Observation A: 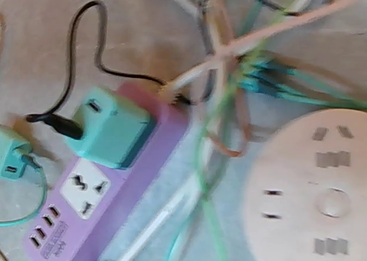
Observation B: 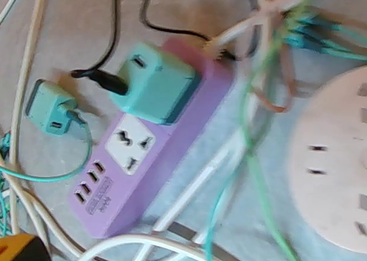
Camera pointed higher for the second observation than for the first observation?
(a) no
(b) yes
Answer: a
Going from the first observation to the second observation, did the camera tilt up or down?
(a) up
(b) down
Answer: b
